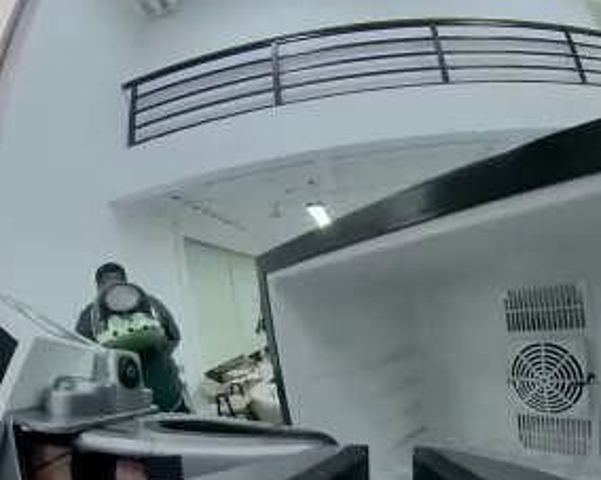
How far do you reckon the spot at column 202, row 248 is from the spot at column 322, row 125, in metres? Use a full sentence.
The segment joining the spot at column 202, row 248 and the spot at column 322, row 125 has a length of 2.78 m.
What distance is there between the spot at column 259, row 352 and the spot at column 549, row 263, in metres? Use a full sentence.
The spot at column 259, row 352 and the spot at column 549, row 263 are 5.61 m apart.
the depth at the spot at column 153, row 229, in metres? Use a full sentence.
From where the picture was taken, the spot at column 153, row 229 is about 3.78 m away.
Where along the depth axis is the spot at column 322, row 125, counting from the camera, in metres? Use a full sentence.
Seen from the camera, the spot at column 322, row 125 lies at a depth of 2.76 m.
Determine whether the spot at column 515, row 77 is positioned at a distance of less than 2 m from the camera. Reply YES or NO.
NO
